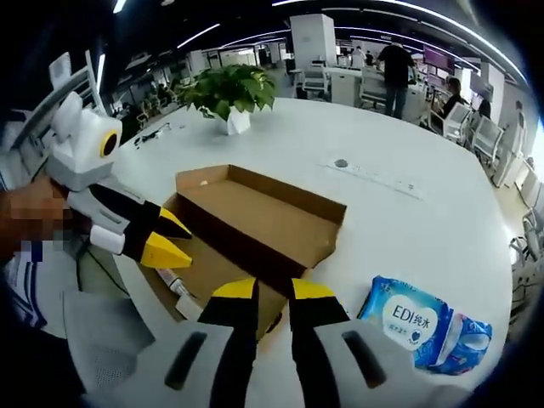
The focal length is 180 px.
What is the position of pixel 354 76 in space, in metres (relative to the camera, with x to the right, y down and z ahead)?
(1.284, -1.960, 2.110)

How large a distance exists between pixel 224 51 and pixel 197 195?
6827 mm

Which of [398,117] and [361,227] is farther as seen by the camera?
[398,117]

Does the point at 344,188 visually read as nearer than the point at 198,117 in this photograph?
Yes

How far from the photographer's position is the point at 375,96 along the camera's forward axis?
219.4cm

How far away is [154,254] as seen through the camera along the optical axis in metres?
0.123

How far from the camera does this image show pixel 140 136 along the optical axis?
3.556 feet

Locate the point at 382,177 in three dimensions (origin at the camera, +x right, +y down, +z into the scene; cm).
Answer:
(29.3, -6.4, 41.3)

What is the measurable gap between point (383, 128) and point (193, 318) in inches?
34.05

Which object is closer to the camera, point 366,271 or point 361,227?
point 366,271

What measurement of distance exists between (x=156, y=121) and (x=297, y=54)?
4829mm

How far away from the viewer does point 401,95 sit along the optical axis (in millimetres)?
1723

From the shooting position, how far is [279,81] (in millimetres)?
4166

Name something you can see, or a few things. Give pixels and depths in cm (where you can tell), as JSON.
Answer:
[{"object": "pack", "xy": [422, 331]}, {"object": "potted plant", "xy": [228, 92], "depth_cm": 53.1}]

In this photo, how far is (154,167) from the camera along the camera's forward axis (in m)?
0.630

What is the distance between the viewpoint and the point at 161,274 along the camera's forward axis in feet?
0.871

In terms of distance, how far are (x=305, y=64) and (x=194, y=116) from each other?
482.6 centimetres

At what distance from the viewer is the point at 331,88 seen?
8.121 ft
